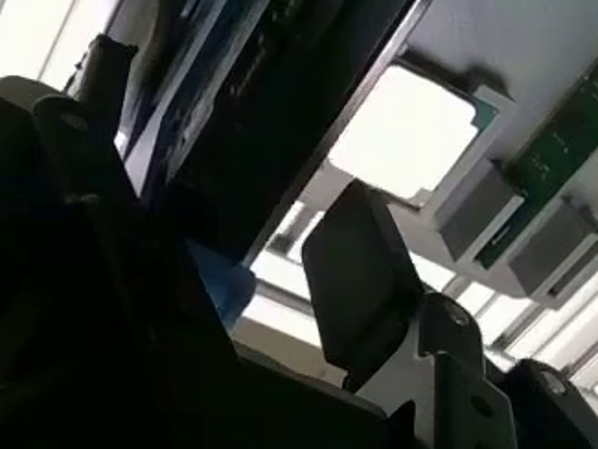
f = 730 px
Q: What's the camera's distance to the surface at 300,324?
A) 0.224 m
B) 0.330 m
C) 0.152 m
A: B
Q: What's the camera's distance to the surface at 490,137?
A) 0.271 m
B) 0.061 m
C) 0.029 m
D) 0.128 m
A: A
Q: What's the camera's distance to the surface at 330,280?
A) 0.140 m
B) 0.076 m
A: A
